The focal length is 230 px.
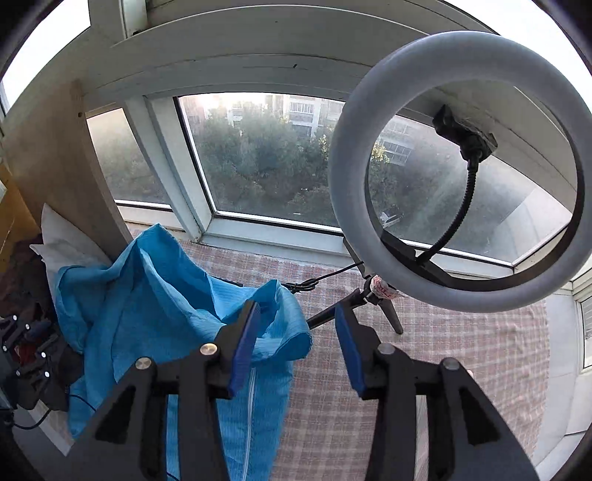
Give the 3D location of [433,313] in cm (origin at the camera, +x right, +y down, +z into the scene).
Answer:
(28.2, 14.1, 39.5)

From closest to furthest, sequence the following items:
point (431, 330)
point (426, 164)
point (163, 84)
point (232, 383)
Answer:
1. point (232, 383)
2. point (163, 84)
3. point (426, 164)
4. point (431, 330)

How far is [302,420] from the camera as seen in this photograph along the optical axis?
0.970 ft

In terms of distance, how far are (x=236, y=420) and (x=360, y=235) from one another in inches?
12.66

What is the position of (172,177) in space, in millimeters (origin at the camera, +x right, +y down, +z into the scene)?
(-192, -105, 301)

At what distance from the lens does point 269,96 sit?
22.9 centimetres

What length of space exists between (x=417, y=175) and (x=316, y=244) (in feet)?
0.75

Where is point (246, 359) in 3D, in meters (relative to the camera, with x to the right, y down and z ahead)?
(-0.021, 0.047, 0.084)

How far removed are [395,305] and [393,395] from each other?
39.3 cm

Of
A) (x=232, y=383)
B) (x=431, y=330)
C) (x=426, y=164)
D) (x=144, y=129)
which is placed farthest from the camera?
(x=431, y=330)

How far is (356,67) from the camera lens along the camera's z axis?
131mm

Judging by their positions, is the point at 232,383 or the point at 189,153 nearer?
the point at 232,383

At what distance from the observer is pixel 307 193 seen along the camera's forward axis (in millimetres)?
377

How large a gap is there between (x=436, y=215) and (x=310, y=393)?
0.38 m

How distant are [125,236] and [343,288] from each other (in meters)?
0.40

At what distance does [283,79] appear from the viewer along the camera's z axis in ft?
0.50

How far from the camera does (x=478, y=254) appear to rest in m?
0.43

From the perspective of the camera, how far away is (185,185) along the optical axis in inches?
12.85

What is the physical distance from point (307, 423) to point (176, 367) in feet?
1.13

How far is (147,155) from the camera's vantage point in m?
0.24

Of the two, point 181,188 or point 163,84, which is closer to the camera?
point 163,84

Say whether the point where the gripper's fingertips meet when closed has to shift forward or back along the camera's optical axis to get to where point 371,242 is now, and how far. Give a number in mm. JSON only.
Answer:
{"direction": "forward", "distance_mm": 53}

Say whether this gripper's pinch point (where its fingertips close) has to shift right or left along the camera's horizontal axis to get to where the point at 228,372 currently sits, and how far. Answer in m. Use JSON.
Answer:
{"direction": "left", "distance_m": 0.025}

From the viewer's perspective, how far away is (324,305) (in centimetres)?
39.9

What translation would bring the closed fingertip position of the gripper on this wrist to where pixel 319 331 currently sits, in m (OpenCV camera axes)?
(0.038, 0.112, 0.246)

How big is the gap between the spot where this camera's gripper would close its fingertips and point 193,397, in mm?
85

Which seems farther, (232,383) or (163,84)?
(163,84)
